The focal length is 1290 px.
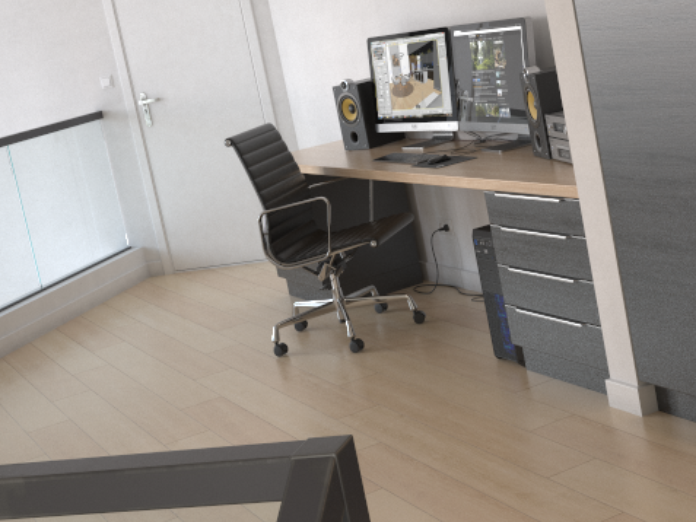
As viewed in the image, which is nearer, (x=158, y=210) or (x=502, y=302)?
(x=502, y=302)

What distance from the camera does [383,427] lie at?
14.9 feet

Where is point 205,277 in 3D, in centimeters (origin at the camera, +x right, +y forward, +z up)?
(-87, 800, -10)

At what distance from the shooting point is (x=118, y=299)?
7868 millimetres

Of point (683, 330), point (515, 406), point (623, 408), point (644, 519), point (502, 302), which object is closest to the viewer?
point (644, 519)

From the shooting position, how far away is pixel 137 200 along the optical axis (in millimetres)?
8316

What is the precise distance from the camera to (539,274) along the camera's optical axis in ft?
14.7

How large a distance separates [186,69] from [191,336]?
83.7 inches

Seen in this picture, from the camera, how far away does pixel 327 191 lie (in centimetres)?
637

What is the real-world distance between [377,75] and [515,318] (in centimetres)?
191

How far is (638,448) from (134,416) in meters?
2.27

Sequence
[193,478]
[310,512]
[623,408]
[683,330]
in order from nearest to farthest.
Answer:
[310,512], [193,478], [683,330], [623,408]

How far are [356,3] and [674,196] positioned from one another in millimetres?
3265

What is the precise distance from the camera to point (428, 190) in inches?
253

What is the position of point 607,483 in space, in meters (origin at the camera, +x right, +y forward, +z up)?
(0.74, 3.67, -0.63)

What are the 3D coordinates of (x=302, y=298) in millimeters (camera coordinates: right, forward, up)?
(-234, 6845, -193)

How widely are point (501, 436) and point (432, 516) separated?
59cm

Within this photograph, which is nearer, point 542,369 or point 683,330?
point 683,330

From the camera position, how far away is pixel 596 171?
4.01 meters

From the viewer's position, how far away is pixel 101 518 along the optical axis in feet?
5.00

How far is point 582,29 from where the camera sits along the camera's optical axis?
3.88m

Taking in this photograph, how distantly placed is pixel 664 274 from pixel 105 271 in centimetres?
478

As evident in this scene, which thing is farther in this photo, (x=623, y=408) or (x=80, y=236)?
(x=80, y=236)
